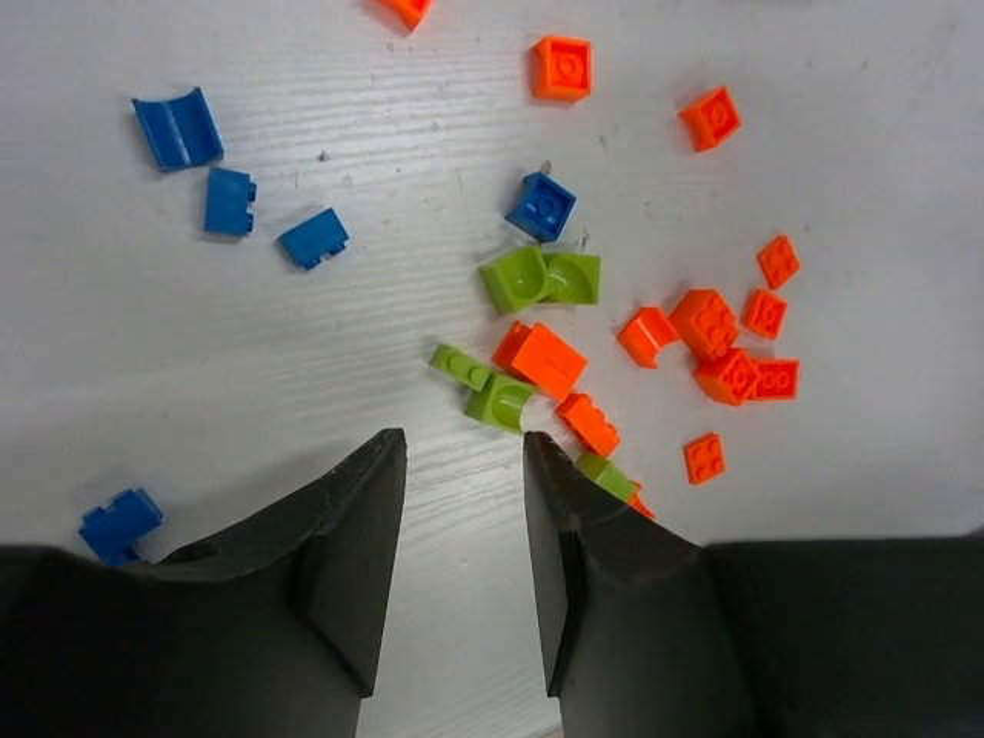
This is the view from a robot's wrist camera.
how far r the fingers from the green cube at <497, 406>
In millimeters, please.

38 millimeters

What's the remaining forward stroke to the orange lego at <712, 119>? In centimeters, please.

11.9 centimeters

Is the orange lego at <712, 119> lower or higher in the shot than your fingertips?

higher

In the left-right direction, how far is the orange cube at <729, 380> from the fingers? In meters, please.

0.093 meters right

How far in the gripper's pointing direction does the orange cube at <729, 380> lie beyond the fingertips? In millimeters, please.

57 millimeters

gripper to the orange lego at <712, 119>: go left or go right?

right

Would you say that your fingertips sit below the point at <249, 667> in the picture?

no

